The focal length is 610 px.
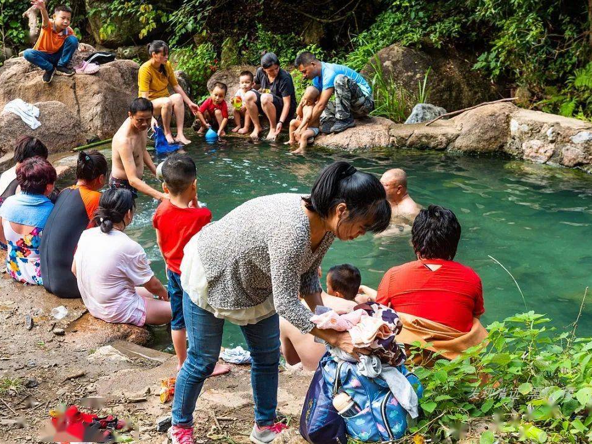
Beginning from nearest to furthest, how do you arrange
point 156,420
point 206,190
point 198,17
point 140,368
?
point 156,420 < point 140,368 < point 206,190 < point 198,17

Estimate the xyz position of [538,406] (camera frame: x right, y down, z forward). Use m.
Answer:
(1.10, 0.84, 2.79)

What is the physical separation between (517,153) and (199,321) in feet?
25.9

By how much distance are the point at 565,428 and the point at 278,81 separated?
9536 mm

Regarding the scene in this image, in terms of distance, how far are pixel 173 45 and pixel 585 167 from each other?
1068 centimetres

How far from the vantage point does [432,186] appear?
8433 mm

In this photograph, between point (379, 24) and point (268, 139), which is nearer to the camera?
point (268, 139)

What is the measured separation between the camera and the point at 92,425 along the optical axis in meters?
3.14

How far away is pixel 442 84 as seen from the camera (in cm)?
1221

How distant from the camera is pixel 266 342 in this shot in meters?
3.05

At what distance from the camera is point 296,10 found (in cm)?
1464

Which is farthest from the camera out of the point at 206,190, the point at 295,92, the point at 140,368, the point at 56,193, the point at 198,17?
the point at 198,17

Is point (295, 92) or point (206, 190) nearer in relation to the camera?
point (206, 190)

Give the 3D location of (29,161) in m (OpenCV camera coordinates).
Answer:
(-2.25, -0.51, 5.13)

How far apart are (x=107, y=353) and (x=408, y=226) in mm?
3424

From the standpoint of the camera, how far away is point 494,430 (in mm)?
2782

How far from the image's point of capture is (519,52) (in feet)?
36.6

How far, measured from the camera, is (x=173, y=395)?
12.2 ft

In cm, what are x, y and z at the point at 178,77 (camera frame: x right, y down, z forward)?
(-257, -317, 1341)

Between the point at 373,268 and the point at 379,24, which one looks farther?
the point at 379,24

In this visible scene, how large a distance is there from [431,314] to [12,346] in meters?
3.00

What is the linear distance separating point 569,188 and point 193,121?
7.52 m

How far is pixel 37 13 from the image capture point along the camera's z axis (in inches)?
608
